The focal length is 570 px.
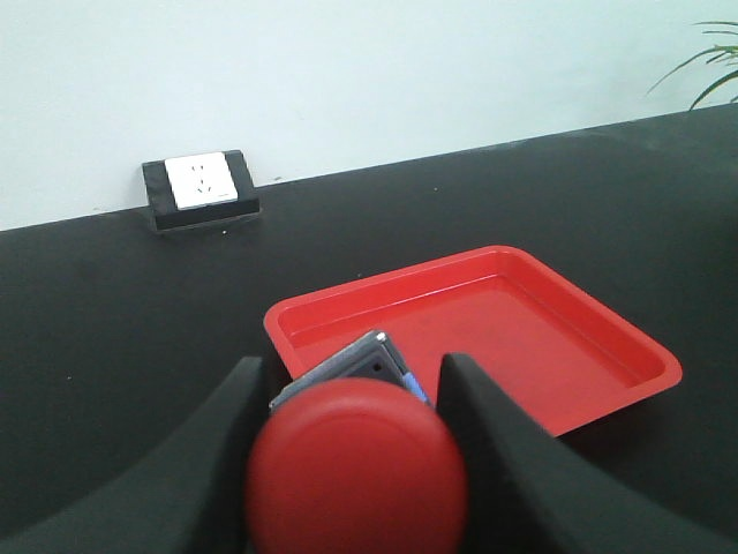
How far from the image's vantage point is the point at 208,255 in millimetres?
743

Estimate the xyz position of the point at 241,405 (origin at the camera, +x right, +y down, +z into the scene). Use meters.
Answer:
(-0.019, 0.025, 0.094)

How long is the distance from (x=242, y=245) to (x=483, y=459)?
2.306 ft

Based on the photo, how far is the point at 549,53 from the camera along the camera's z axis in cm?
105.3

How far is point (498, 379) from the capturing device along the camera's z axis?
0.542 metres

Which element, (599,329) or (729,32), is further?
(729,32)

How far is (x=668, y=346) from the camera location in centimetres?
58.9

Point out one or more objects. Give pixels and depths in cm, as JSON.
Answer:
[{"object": "red tray", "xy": [647, 360], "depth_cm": 53.7}, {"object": "red-capped push-button switch", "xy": [355, 468], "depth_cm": 8.0}]

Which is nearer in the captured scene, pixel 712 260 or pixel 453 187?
pixel 712 260

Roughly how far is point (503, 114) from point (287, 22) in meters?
0.459

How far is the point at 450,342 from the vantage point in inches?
23.20

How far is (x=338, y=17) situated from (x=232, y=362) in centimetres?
55.0

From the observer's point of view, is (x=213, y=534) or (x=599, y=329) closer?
(x=213, y=534)

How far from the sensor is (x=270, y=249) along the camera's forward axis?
75.5cm

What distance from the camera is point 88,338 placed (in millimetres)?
598

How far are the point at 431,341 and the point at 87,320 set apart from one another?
374mm

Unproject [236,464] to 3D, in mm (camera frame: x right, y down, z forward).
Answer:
(-18, 32, 85)

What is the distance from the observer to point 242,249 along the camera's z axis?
2.477 ft
